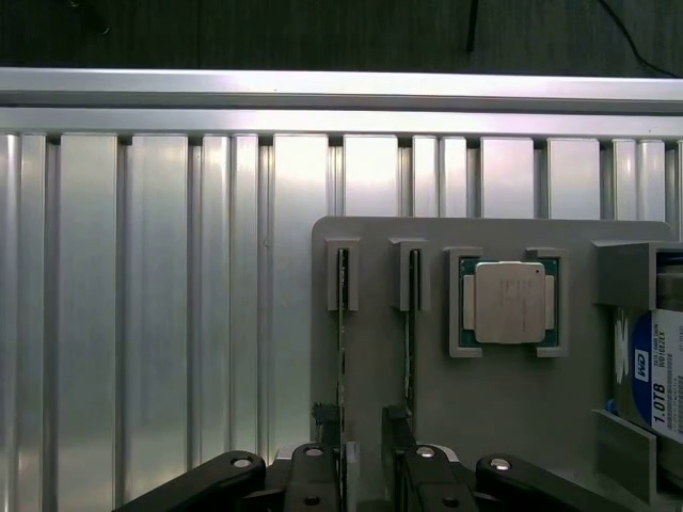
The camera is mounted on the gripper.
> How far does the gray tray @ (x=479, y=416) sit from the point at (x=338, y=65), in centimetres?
105 cm.
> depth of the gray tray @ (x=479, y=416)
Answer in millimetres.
231 mm.
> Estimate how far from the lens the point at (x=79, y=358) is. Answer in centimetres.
23 cm.
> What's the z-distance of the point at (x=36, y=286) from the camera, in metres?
0.23 m.
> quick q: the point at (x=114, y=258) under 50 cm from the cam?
Yes.
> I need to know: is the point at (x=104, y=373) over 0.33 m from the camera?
No.
